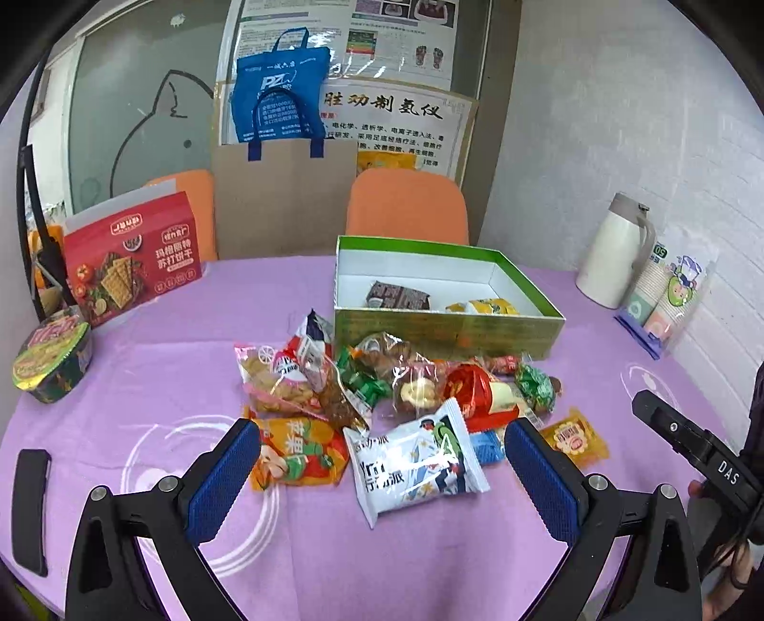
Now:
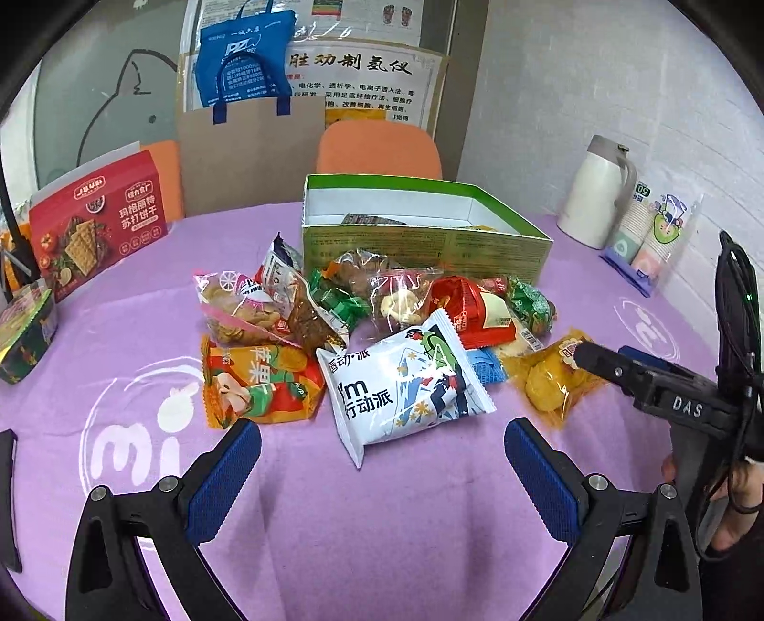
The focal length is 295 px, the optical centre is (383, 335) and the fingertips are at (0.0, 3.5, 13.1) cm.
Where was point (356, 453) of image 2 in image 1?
[371, 516]
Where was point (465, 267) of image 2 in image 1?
[481, 346]
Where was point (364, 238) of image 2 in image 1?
[390, 321]
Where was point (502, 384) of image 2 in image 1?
[500, 462]
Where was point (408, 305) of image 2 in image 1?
[424, 393]
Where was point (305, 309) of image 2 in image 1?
[335, 392]
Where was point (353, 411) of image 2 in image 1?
[371, 486]
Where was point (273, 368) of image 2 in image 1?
[305, 439]
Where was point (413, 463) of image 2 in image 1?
[417, 527]
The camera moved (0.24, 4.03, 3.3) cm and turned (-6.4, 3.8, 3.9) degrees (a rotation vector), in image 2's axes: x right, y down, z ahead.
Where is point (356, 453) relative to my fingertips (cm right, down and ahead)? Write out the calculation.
In image 1: (371, 516)
Lens distortion: too large to triangulate
Depth ~ 15.6 cm
Right of the camera ~ -1.5 cm
Down from the camera ~ 6.6 cm
From the fingertips = (right, down, depth) - fingertips = (-1.5, 6.6, 15.6) - (0.0, 3.5, 13.1) = (-1.5, 3.1, 2.5) cm
Between the fingers? no
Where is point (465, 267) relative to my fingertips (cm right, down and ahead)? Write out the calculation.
In image 1: (481, 346)
Lens distortion: too large to triangulate
Depth ~ 29.5 cm
Right of the camera ~ 8.6 cm
Down from the camera ~ -7.2 cm
From the fingertips = (right, down, depth) - fingertips = (8.6, -7.2, 29.5) - (0.0, 3.5, 13.1) = (8.6, -10.7, 16.4) cm
Between the fingers? no
